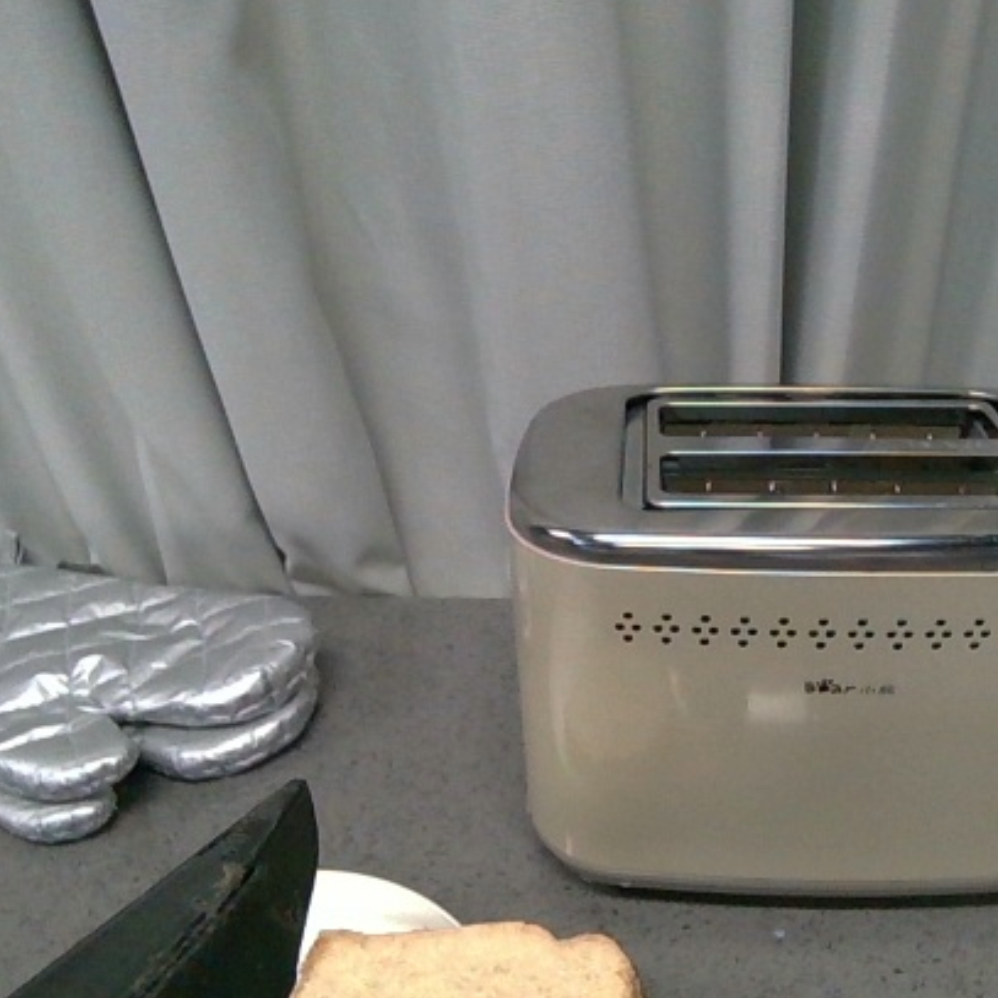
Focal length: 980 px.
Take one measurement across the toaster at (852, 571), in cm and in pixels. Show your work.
Real size ~ 21.8 cm
Opposite edges: (852, 391), (852, 893)
Apparent size = 893 - 391 = 502 px
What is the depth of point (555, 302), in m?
0.527
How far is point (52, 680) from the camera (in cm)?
49.6
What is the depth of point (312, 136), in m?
0.510
